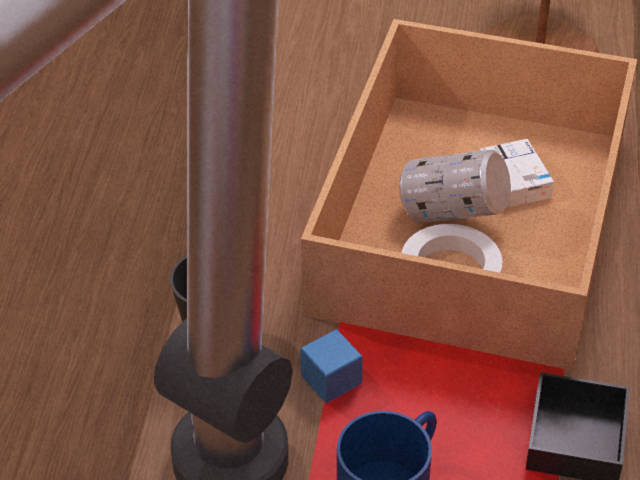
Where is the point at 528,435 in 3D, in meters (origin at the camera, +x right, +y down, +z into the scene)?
(0.213, 0.200, 1.453)

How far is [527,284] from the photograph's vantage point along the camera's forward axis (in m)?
1.443

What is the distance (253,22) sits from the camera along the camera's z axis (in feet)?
3.484

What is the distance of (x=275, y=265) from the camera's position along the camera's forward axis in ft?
5.348

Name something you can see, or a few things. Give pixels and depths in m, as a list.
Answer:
- block (331, 366): 1.460 m
- mug (386, 447): 1.410 m

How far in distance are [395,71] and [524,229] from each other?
0.922ft

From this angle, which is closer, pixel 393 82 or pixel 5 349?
pixel 393 82

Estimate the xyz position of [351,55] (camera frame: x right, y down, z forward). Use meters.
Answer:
(0.042, -0.247, 1.905)

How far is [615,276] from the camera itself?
161.4 centimetres

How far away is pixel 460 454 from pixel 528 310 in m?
0.165

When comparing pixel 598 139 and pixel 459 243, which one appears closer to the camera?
pixel 459 243

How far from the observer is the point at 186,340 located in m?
1.318

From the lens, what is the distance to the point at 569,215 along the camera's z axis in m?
1.681

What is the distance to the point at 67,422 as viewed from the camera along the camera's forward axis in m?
2.314

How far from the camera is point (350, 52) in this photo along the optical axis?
191.0cm

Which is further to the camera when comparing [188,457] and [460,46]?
[460,46]

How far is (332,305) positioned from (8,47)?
73.2 cm

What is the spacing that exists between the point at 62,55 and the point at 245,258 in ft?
6.227
